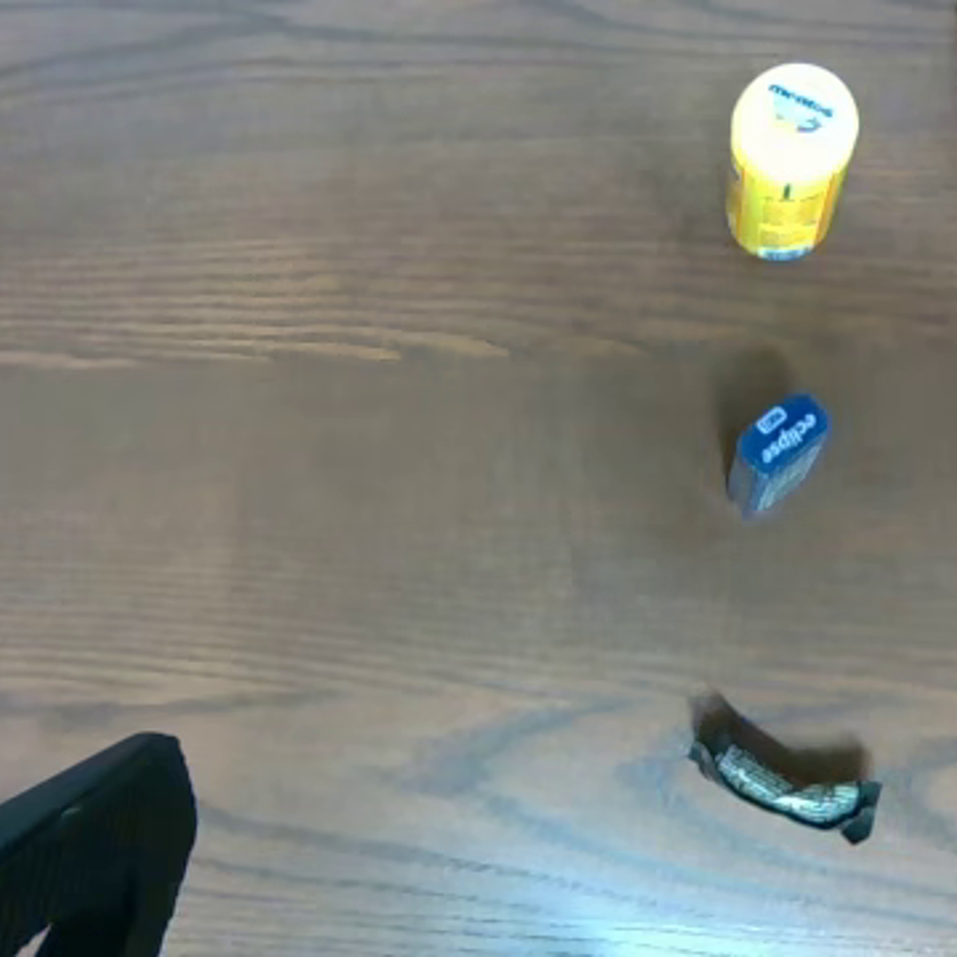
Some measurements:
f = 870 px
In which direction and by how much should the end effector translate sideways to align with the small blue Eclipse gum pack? right by 84 millimetres
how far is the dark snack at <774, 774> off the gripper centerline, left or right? right by 84 millimetres
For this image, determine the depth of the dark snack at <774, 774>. 367 millimetres
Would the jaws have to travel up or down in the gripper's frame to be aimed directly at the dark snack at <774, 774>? down
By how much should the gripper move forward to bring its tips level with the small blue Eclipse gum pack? 258 millimetres
